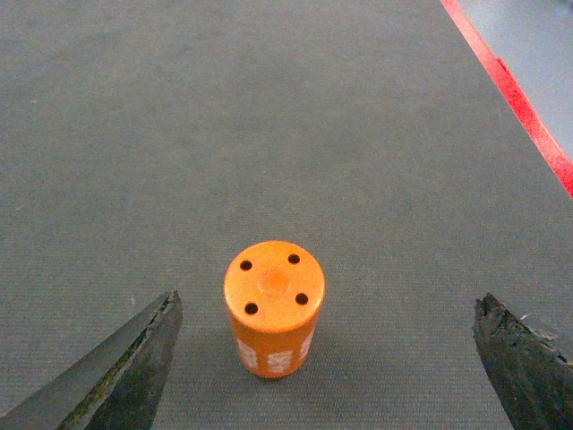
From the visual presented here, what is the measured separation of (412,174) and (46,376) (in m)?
0.31

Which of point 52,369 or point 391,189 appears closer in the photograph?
point 52,369

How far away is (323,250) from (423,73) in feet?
1.04

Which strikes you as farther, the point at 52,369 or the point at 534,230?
the point at 534,230

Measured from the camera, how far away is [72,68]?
40.9 centimetres

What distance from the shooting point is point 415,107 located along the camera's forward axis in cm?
40.1

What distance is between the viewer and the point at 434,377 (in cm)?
21.0

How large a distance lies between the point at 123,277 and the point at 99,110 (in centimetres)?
20.8

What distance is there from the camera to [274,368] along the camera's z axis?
183 millimetres

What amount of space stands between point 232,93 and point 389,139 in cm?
17.8

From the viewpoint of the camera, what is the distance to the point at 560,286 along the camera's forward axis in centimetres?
25.6

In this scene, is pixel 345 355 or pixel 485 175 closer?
pixel 345 355

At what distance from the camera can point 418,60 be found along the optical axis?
1.558ft

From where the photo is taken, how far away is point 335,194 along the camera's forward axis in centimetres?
30.1

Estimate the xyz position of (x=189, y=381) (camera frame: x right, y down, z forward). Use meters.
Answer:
(-0.058, 0.088, 0.201)

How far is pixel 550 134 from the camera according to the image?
0.38m

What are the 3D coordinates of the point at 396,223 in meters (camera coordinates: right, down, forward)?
(0.083, -0.001, 0.285)

